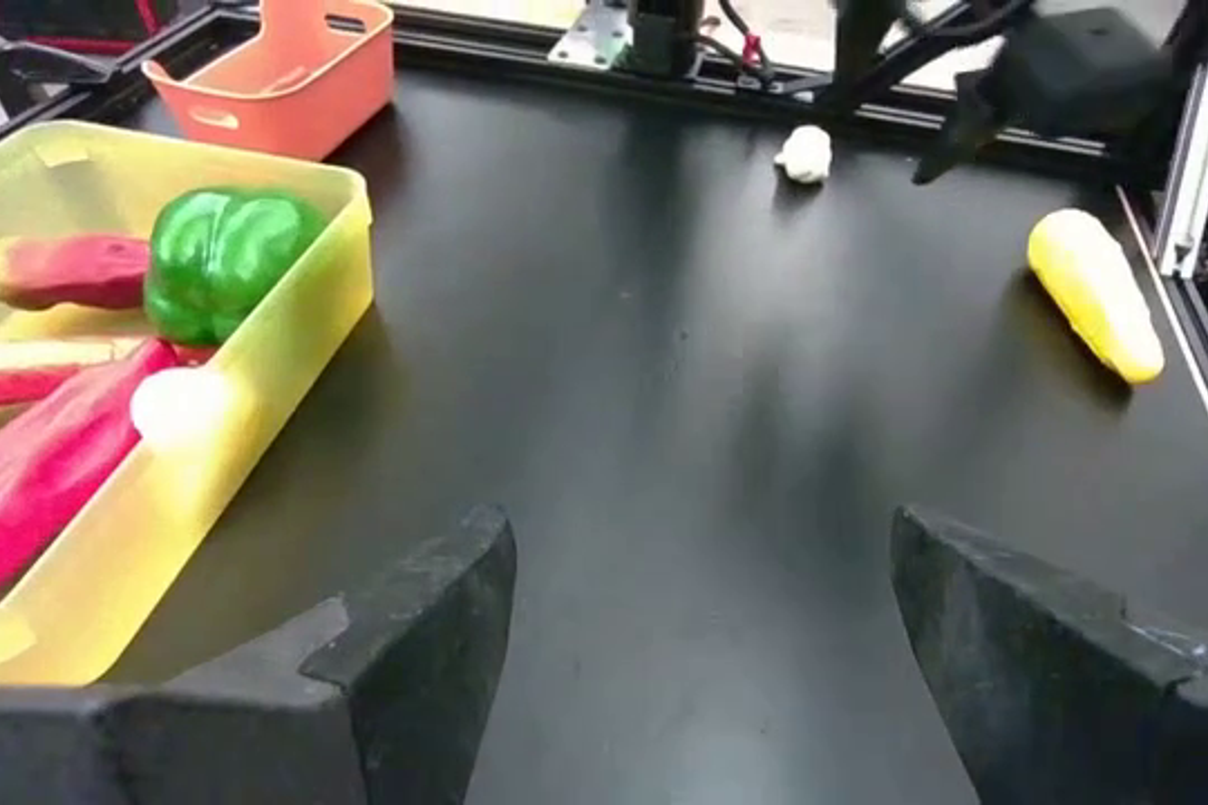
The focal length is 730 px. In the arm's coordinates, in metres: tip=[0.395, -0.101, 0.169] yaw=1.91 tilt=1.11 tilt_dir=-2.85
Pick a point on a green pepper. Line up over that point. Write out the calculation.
Green pepper: at (233, 242)
Where the gripper would land: below the image
Gap right in the image ≈ -0.178 m
Gap up in the image ≈ 0.203 m
Image right, in the arm's axes = (cos(yaw), sin(yaw)) = (cos(1.91), sin(1.91)) = (-0.333, 0.943)
Image up, in the arm's axes = (-sin(yaw), cos(yaw)) = (-0.943, -0.333)
Move = gap right · image right + gap up · image up = -0.178 · (-0.333, 0.943) + 0.203 · (-0.943, -0.333) = (-0.132, -0.235) m
Goal = tip + move = (0.395, -0.101) + (-0.132, -0.235) = (0.263, -0.336) m
Length of the move = √((-0.132)² + (-0.235)²) = 0.270 m
Lined up before the move (within 0.02 m)? 0.270 ≥ 0.02, so no
